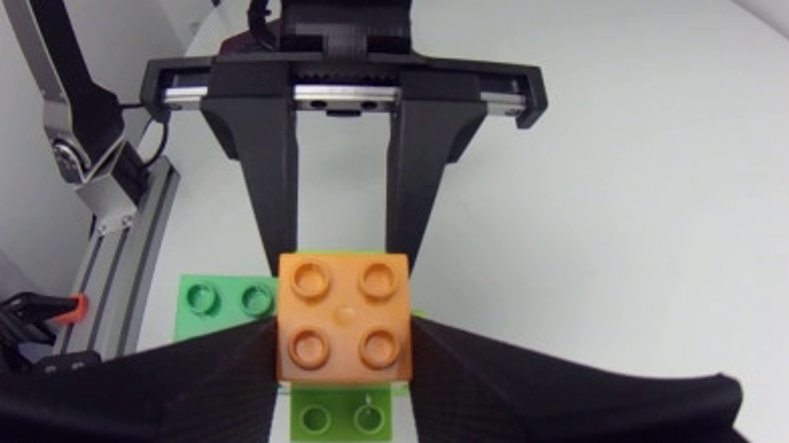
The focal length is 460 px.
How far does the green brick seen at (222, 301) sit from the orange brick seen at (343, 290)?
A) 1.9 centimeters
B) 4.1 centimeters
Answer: B
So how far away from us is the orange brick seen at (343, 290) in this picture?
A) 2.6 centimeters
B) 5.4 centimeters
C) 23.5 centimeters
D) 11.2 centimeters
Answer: D
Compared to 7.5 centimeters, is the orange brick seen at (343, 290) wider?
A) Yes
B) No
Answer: B
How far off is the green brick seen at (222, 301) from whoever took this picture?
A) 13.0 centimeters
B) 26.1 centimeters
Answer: A
